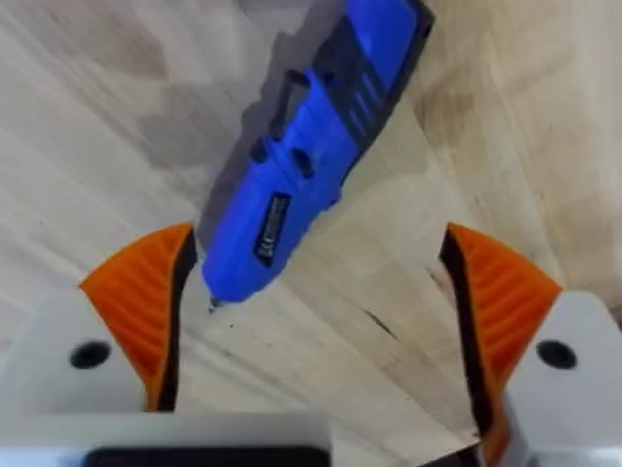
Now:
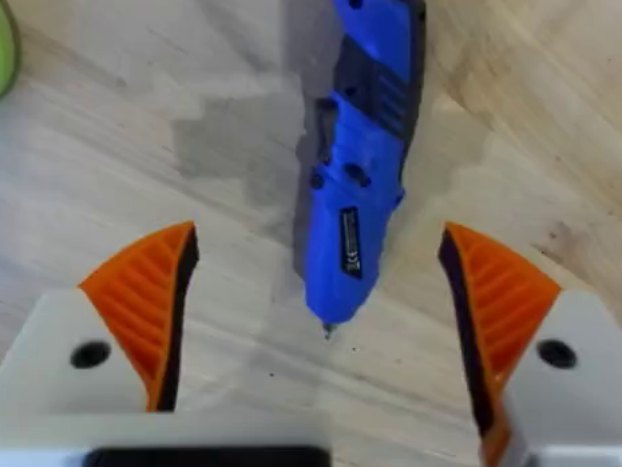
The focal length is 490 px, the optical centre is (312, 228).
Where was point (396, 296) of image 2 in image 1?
[293, 287]
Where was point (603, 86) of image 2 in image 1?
[536, 149]
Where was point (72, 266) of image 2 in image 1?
out of view
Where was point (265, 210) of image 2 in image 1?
[192, 167]
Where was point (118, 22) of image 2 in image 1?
out of view
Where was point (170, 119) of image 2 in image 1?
[117, 33]
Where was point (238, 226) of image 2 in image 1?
[155, 176]
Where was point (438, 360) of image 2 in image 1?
[305, 351]
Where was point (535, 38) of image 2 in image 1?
[504, 86]
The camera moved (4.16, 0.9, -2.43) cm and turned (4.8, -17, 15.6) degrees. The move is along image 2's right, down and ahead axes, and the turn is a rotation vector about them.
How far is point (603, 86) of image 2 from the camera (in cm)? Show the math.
Match in image 1: (536, 149)
Lens distortion: small
Without the rotation = (536, 149) rotated by (-4.8, 17, -15.6) degrees = (706, 89)
Disparity in x = 706 - 603 = 103 px
Pixels from centre = 706 - 312 = 394 px
Depth = (focal length * move right - pixels from centre * move ahead) / disparity = (490 * 4.16 - 394 * (-2.43)) / 103 = (2038.4 - (-957.42)) / 103 = 2995.82 / 103 = 29.1 cm
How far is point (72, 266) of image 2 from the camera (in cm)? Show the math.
Match in image 1: out of view, so can't triangulate
Depth by eye ~ 32.2 cm
